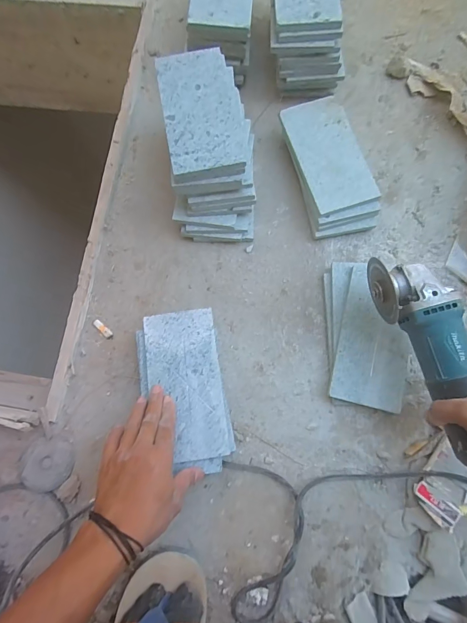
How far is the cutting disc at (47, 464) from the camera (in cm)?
50.3
